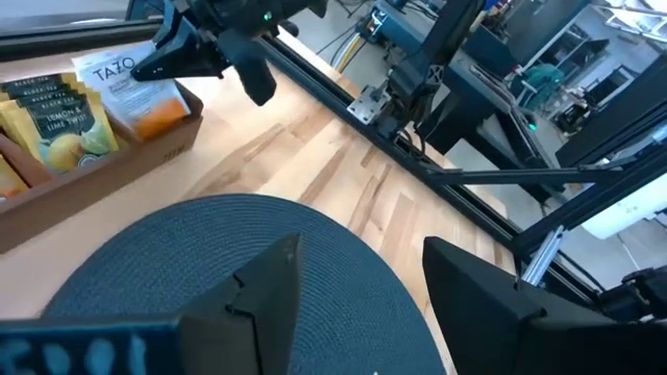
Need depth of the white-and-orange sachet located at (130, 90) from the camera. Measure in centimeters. Judging by eye, the white-and-orange sachet located at (130, 90) is 31.5 cm from the camera.
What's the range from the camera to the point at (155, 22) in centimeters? The image puts the point at (155, 22) at a depth of 50.1 cm.
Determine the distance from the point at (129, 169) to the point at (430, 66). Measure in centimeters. The point at (430, 66) lies at a distance from the point at (129, 169) of about 47.1 cm.
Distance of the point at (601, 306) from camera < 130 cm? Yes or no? Yes
